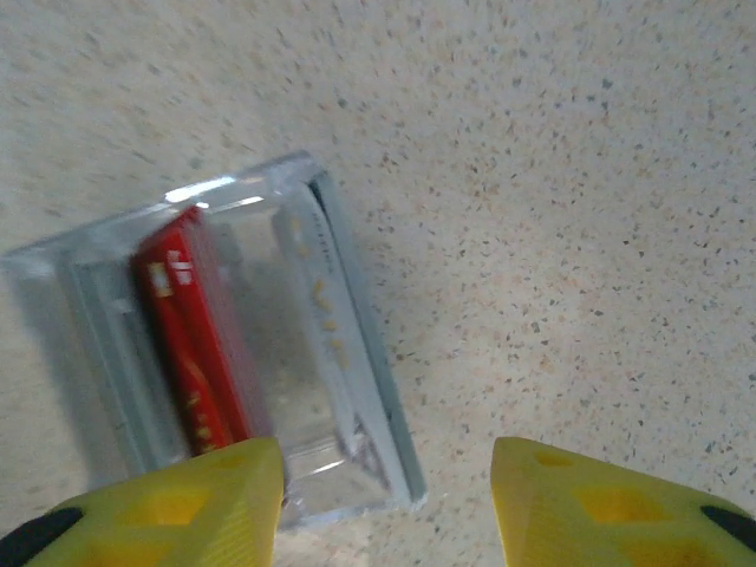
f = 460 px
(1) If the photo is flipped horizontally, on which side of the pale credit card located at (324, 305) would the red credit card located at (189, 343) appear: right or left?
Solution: Right.
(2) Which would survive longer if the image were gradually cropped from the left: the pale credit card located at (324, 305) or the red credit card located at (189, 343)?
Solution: The pale credit card.
